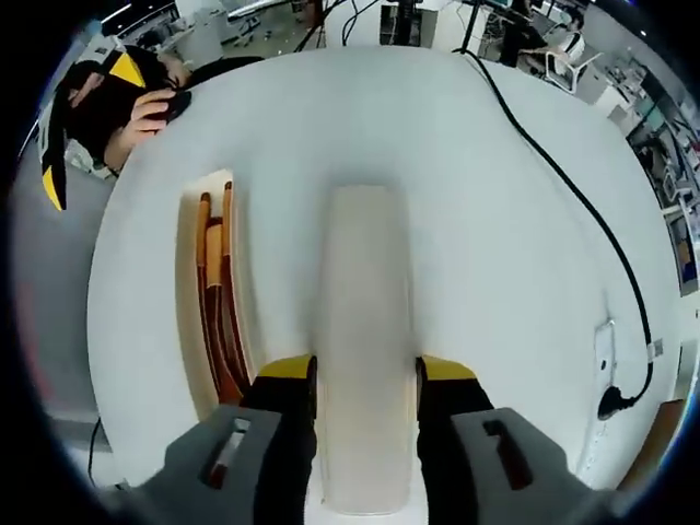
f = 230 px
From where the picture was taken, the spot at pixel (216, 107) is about 21 centimeters away.
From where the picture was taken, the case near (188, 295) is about 13 centimeters away.
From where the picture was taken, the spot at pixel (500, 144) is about 18 centimeters away.
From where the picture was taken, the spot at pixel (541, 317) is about 13 centimeters away.
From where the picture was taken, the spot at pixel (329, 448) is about 10 centimeters away.
